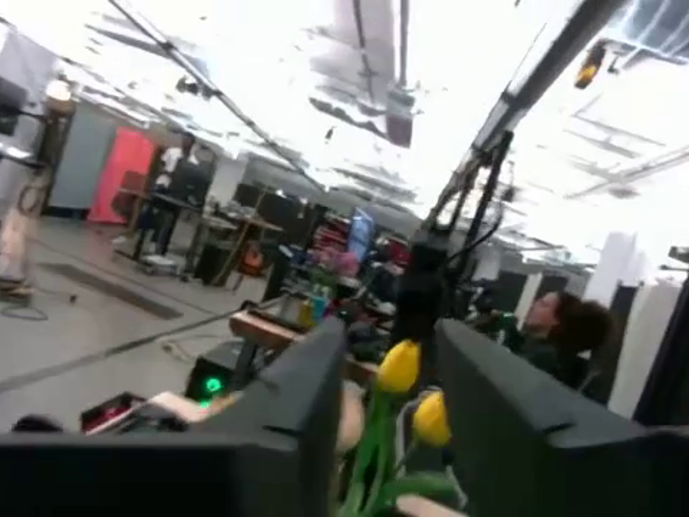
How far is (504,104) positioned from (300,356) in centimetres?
285.6

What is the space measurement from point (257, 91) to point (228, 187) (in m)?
1.183

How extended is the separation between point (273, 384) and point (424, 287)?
19.73 inches

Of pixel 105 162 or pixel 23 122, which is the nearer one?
pixel 23 122

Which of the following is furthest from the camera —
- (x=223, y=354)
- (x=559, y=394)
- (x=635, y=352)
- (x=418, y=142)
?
(x=418, y=142)

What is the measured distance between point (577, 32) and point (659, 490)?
7.096 feet

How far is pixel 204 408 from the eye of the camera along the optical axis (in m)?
0.906

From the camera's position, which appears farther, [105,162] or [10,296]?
[105,162]

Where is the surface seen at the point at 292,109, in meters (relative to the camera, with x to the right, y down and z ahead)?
(-0.618, -1.754, 5.517)

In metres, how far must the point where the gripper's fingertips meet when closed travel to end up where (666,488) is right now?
0.071

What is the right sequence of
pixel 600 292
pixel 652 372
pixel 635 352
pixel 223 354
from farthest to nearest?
1. pixel 600 292
2. pixel 635 352
3. pixel 223 354
4. pixel 652 372

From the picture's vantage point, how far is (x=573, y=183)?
4.782m

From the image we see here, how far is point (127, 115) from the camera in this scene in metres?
5.542

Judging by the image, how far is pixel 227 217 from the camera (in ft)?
18.709

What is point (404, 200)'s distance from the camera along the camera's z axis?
5.490 meters

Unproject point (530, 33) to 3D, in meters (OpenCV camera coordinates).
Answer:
(0.865, -1.045, 2.142)

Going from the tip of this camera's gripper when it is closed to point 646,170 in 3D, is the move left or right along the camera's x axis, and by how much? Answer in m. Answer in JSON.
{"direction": "right", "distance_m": 2.664}

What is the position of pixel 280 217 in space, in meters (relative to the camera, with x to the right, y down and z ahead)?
(-0.775, -0.496, 5.682)

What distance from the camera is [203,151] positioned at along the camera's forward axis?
5.644 meters

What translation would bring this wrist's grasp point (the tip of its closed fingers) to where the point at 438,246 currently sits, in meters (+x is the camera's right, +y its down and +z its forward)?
(0.112, -0.036, 0.503)

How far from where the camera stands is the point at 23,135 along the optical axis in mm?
3681

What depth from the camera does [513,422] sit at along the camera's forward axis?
2.64 inches

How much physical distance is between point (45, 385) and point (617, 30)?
3345 mm

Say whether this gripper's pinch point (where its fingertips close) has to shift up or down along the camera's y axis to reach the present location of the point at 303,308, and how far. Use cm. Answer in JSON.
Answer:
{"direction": "down", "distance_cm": 20.4}

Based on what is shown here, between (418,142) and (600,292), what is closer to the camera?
(600,292)

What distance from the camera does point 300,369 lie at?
7.7 cm

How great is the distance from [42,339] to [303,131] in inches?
141.91
